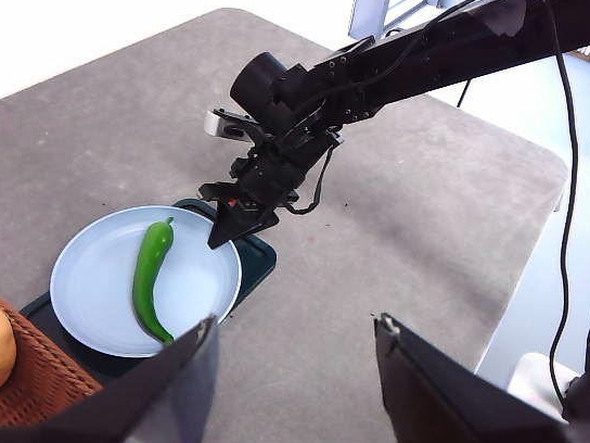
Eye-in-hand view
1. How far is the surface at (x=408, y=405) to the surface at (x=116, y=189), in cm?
63.3 cm
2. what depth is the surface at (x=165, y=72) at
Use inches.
35.0 in
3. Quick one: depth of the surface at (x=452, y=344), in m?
0.568 m
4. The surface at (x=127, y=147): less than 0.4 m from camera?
no
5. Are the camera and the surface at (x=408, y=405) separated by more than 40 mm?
yes
